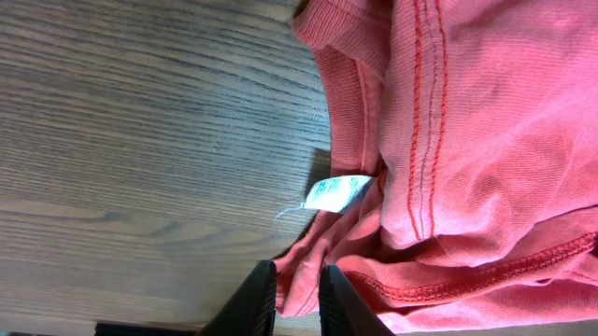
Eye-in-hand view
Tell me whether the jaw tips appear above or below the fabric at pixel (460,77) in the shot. below
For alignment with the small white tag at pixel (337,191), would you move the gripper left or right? right
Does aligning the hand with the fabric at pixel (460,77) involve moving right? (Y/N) Y
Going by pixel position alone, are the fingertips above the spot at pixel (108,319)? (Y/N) Y
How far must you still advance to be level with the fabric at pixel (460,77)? around 23 mm
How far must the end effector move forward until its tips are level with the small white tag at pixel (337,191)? around 62 mm
